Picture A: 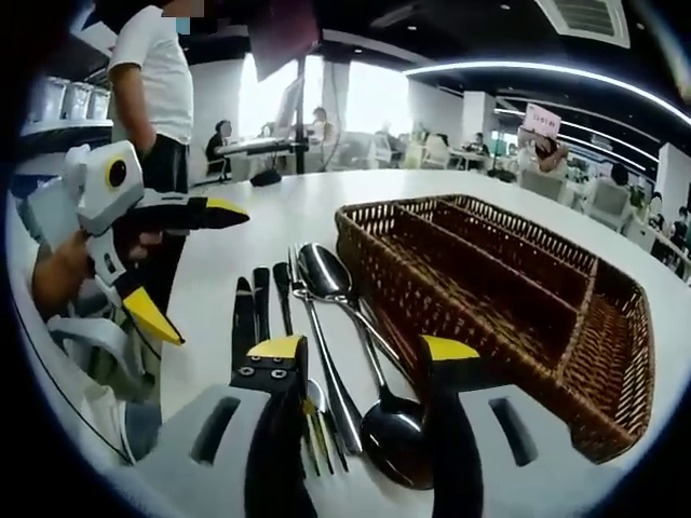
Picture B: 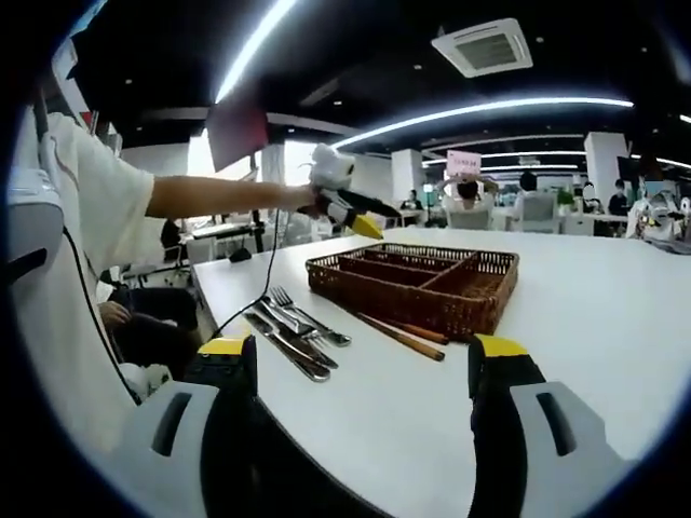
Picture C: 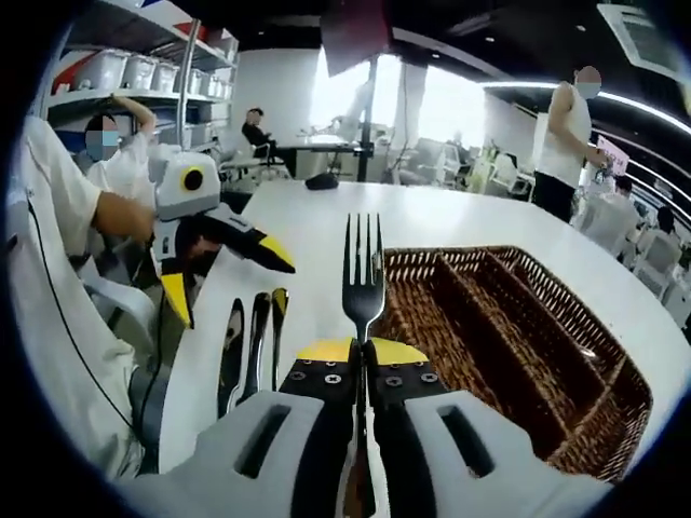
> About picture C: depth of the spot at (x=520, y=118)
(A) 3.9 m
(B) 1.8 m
(A)
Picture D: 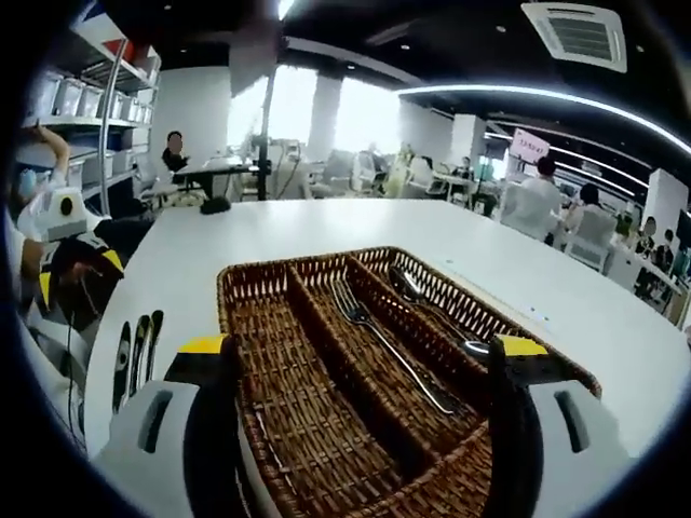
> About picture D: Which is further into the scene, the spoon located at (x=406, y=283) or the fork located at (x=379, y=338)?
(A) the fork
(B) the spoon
(B)
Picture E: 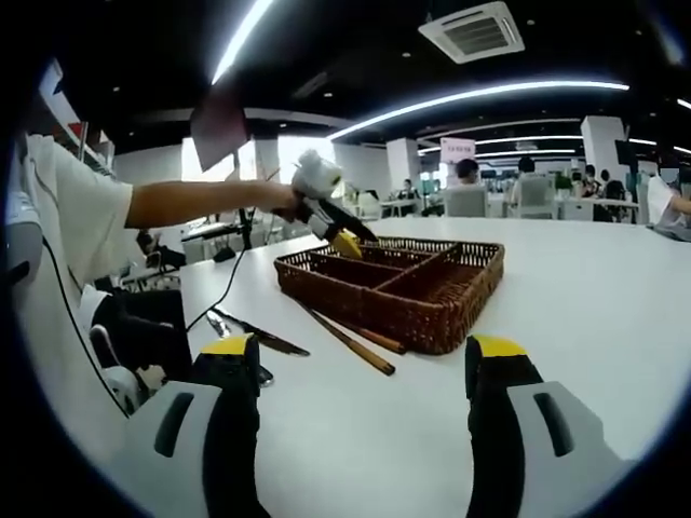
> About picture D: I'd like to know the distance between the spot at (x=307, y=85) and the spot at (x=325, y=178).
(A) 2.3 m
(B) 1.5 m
(A)
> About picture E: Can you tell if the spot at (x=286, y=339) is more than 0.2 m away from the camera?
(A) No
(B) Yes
(B)
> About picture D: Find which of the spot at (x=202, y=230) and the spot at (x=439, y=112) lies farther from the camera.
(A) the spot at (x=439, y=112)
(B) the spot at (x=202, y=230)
(A)
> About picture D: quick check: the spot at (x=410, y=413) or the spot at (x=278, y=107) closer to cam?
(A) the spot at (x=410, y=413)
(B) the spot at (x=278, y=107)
(A)
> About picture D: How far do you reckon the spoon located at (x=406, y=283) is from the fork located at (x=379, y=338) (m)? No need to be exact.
0.1 m.
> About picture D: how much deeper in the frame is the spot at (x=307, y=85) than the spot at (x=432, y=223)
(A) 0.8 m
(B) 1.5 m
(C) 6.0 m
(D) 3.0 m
(D)
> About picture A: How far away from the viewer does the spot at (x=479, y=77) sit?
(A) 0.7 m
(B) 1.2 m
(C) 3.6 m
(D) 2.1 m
(C)
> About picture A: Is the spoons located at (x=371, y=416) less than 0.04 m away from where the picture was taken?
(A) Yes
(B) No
(B)
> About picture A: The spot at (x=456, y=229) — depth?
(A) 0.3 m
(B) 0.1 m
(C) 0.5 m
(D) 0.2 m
(A)
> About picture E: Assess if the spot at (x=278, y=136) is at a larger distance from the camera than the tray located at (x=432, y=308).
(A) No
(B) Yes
(B)
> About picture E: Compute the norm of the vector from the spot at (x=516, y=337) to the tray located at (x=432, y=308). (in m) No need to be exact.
0.1 m.
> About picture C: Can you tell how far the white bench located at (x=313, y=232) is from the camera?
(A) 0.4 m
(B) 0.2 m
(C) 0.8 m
(A)
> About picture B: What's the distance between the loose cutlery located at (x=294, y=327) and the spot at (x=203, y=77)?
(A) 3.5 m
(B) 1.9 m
(A)
